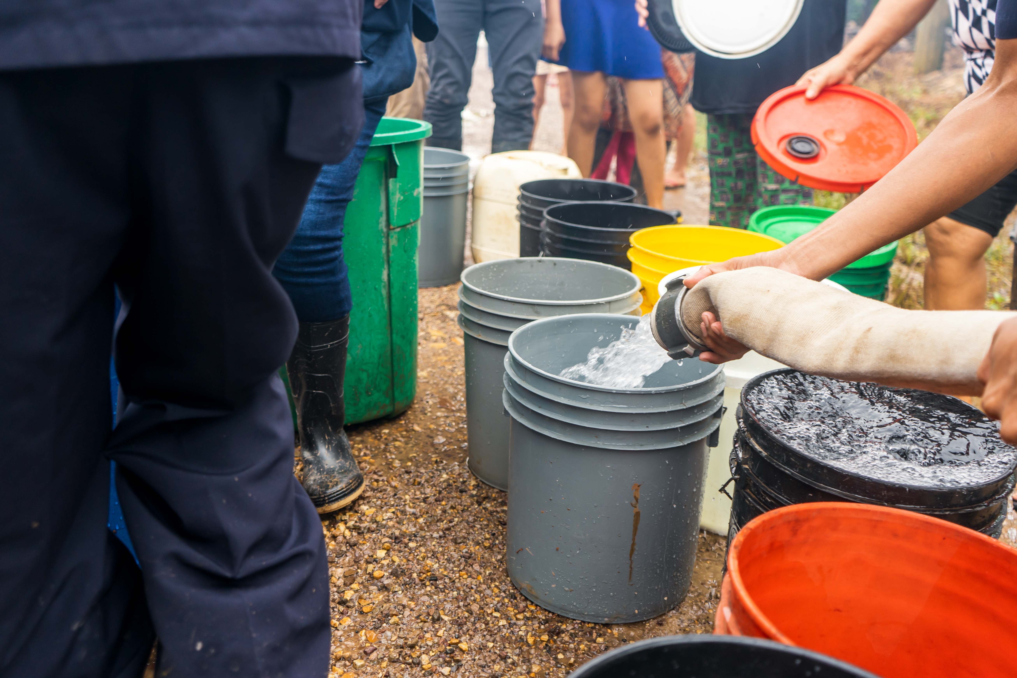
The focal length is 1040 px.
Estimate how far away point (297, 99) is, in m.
0.947
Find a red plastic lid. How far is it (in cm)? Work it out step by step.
Position in the image: (832, 137)
Opposite edges: (753, 131), (917, 141)
Size in the image = √((917 - 753)² + (141 - 131)²) = 164 px
True size ≈ 32.2 cm
Distance = focal length · true size / size in the image = 1040 · 32.2 / 164 = 204.2 cm
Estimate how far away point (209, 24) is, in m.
0.896
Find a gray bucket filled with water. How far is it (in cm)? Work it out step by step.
Position in the image: (603, 473)
Opposite edges: (591, 314), (612, 622)
Size in the image = √((612 - 591)² + (622 - 314)²) = 309 px
True size ≈ 45.0 cm
Distance = focal length · true size / size in the image = 1040 · 45.0 / 309 = 151.5 cm
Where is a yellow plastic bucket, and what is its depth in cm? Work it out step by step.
Position in the image: (689, 250)
Opposite edges: (630, 260), (778, 240)
Size in the image = √((778 - 630)² + (260 - 240)²) = 149 px
True size ≈ 28.7 cm
Distance = focal length · true size / size in the image = 1040 · 28.7 / 149 = 200.3 cm
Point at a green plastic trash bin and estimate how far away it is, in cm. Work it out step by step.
Position in the image: (385, 273)
Opposite edges: (373, 417), (395, 118)
Size in the image = √((395 - 373)² + (417 - 118)²) = 300 px
True size ≈ 54.9 cm
Distance = focal length · true size / size in the image = 1040 · 54.9 / 300 = 190.3 cm
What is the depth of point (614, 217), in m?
2.270
